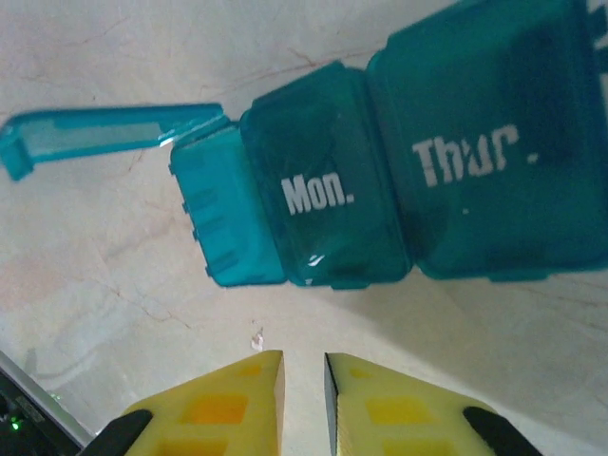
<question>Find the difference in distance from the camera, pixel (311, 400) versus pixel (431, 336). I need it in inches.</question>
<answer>1.3 inches</answer>
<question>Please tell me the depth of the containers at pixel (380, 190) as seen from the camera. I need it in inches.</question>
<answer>2.9 inches</answer>
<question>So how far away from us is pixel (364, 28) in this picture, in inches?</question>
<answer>3.1 inches</answer>
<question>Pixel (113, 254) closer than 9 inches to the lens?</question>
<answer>yes</answer>
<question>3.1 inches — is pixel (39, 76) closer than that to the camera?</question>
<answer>no</answer>
